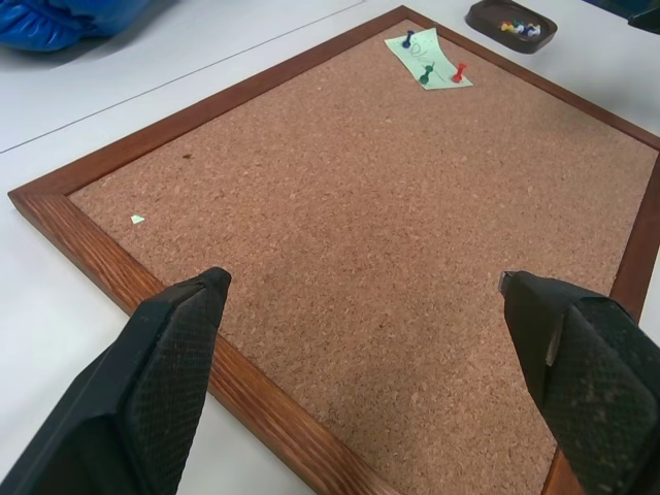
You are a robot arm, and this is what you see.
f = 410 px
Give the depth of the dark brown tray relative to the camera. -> 445 millimetres
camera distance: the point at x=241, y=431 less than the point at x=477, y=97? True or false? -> True
